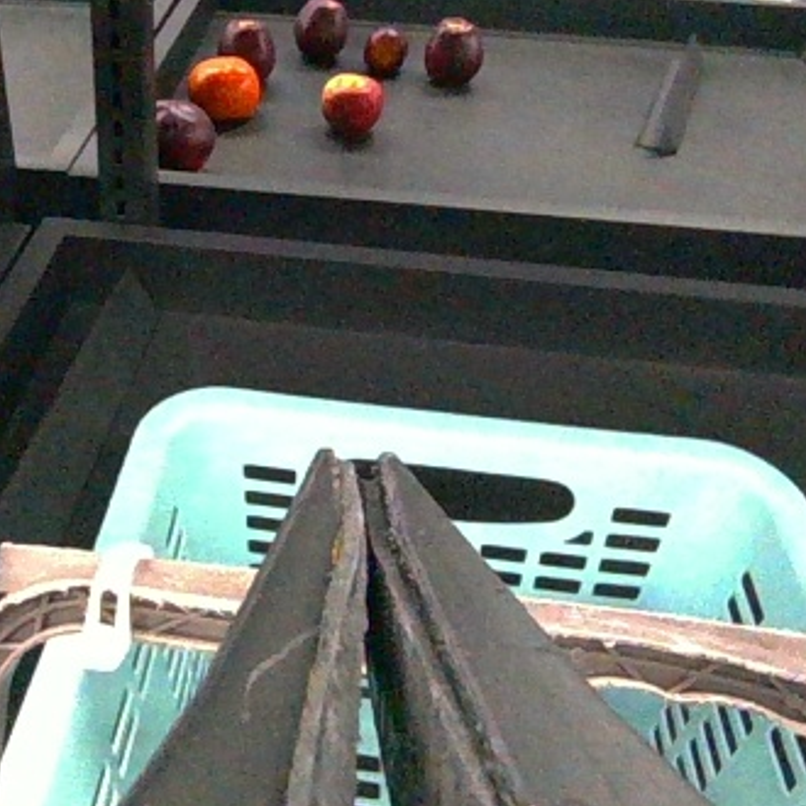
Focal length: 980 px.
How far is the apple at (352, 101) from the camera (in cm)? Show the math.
True size ~ 8.2 cm
Opposite edges: (352, 74), (352, 140)
Size in the image = 140 - 74 = 66 px
Distance from the camera = focal length * true size / size in the image = 980 * 8.2 / 66 = 121.8 cm
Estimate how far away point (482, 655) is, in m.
0.069
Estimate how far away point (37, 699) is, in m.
0.342
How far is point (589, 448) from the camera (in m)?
0.424
